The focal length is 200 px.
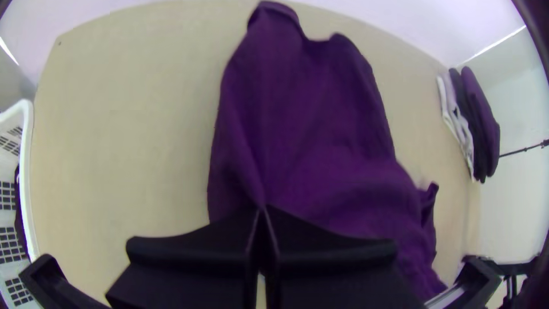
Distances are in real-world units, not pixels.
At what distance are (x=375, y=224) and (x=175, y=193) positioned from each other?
0.737 ft

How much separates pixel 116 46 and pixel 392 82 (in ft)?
1.463

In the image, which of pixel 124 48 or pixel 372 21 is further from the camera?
pixel 372 21

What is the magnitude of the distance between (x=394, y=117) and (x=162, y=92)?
0.335 m

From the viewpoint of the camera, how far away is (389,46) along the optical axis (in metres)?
0.310

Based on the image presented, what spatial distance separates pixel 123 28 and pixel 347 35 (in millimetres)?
362

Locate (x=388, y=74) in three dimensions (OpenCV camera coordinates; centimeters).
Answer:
(23.5, -15.5, 28.4)

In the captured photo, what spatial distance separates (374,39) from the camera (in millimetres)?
297

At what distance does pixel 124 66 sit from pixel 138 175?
0.457 feet

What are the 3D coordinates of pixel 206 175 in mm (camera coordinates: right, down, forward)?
(-53, 17, 186)

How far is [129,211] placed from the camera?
0.161 metres

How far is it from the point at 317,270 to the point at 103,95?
258mm

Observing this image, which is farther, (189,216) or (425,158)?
(425,158)

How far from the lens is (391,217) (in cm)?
20.5

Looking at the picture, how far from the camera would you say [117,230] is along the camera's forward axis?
6.02 inches

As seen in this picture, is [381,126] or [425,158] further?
[425,158]

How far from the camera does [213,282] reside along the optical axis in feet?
0.118

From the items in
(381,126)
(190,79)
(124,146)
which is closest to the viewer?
(124,146)

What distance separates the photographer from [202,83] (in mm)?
200

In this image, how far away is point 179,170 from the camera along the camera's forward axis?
0.180 meters

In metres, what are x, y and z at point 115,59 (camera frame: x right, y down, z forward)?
(-0.187, -0.126, 0.178)

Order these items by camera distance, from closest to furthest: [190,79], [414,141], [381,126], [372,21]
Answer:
1. [190,79]
2. [381,126]
3. [414,141]
4. [372,21]

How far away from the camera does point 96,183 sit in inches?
6.09
